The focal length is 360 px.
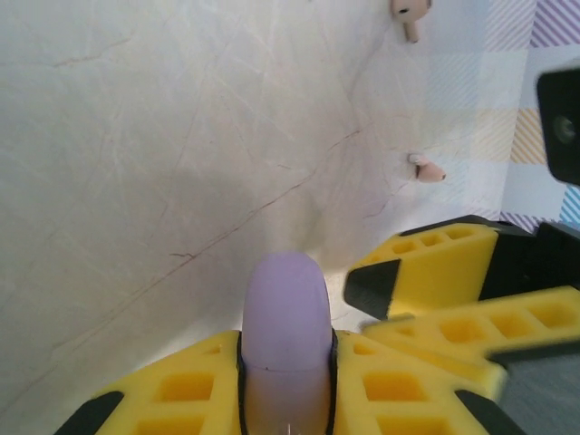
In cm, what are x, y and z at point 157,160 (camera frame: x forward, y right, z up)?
(8.5, -3.1, 1.4)

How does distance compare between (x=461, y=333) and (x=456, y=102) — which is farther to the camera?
(x=456, y=102)

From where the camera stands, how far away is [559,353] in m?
0.081

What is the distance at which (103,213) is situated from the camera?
7.8cm

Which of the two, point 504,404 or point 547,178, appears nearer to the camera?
point 504,404

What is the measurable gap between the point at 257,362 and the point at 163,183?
0.157 feet

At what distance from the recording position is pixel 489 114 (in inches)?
14.47

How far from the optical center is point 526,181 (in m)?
0.591

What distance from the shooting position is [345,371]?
0.223ft

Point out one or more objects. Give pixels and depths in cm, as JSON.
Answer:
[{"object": "lilac rounded plastic charging case", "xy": [288, 299], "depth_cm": 7.6}]

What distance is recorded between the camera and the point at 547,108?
0.131 m

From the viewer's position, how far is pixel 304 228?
0.458 ft

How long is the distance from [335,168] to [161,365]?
104 mm

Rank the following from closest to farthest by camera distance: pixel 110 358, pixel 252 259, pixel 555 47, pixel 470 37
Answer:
pixel 110 358 → pixel 252 259 → pixel 470 37 → pixel 555 47

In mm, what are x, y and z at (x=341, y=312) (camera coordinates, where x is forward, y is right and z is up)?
(178, 28, -47)

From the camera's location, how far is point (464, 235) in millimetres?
150

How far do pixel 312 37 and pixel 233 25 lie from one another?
0.119ft
